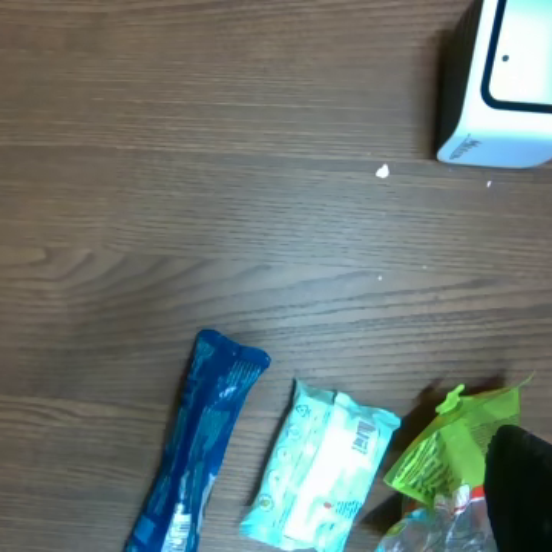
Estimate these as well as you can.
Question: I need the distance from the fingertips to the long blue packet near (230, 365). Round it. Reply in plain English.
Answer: Right now, the long blue packet near (230, 365) is 28 centimeters from the gripper tips.

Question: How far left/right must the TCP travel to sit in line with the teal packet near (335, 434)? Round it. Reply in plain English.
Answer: The sideways correction needed to align the end effector with the teal packet near (335, 434) is 9 centimeters right.

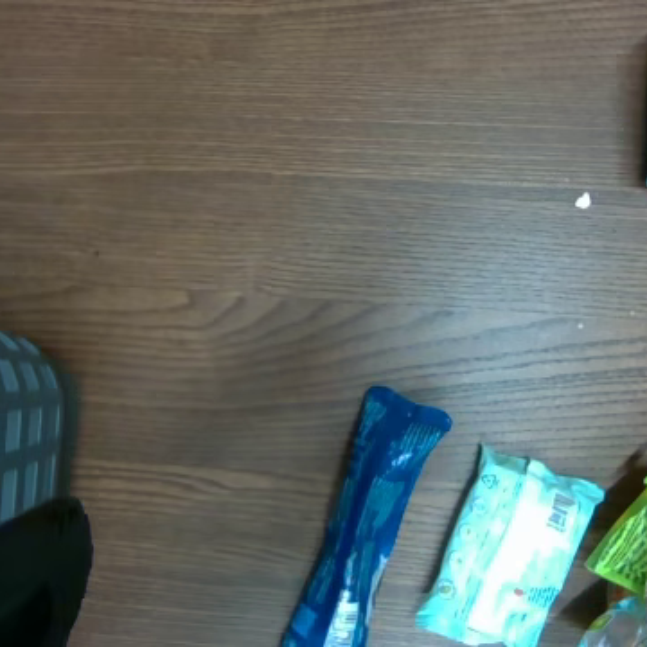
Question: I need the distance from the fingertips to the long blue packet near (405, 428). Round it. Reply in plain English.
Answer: Right now, the long blue packet near (405, 428) is 28 centimeters from the gripper tips.

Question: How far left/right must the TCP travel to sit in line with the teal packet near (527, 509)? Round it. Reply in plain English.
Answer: The sideways correction needed to align the end effector with the teal packet near (527, 509) is 9 centimeters right.

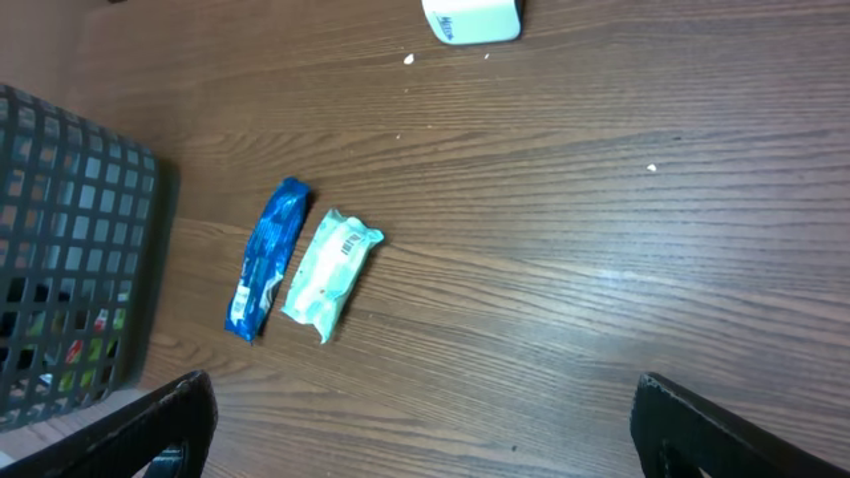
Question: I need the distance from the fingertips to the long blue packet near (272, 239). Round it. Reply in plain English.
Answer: Right now, the long blue packet near (272, 239) is 43 centimeters from the gripper tips.

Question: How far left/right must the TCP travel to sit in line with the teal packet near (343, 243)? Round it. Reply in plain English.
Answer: The sideways correction needed to align the end effector with the teal packet near (343, 243) is 8 centimeters left.

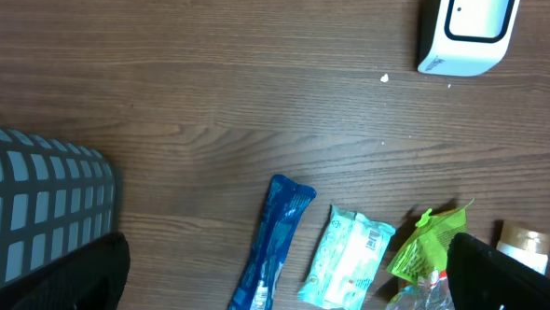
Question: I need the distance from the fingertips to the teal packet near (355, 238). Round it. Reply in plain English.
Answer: Right now, the teal packet near (355, 238) is 30 centimeters from the gripper tips.

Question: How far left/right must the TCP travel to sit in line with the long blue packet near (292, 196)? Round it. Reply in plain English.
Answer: The sideways correction needed to align the end effector with the long blue packet near (292, 196) is 1 centimeter right.

